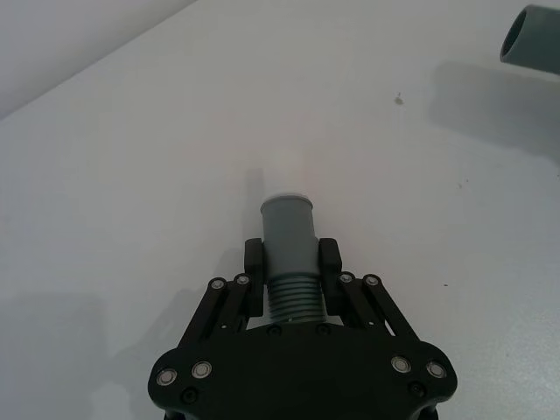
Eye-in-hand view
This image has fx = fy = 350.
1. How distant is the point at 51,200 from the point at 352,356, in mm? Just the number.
196
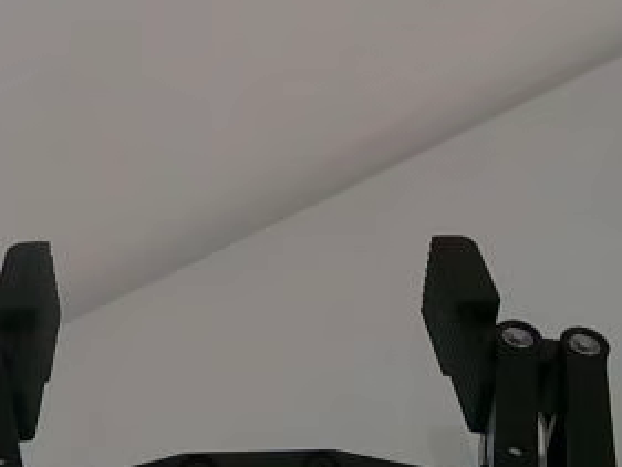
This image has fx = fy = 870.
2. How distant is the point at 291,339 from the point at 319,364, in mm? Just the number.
20
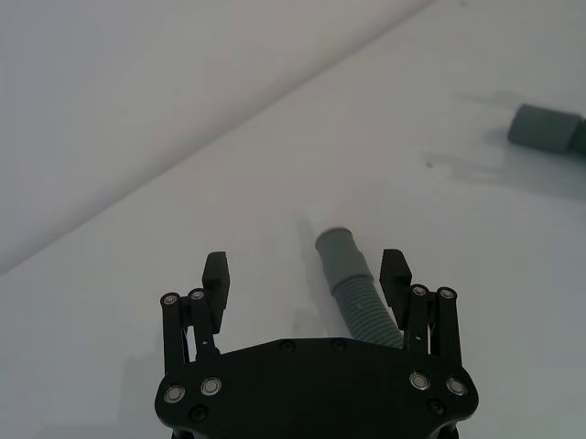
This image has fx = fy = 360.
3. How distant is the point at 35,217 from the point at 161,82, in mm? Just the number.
159
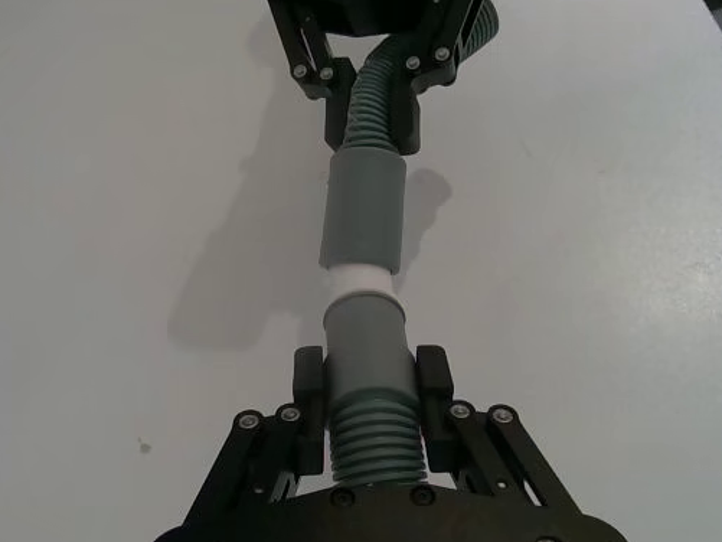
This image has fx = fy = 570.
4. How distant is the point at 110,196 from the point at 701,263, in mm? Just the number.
296
